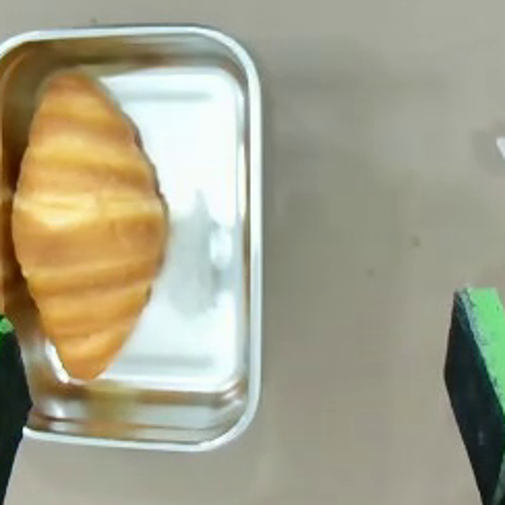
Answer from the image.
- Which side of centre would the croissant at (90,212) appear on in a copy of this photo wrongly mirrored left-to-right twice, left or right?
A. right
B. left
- B
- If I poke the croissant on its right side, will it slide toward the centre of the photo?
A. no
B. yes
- A
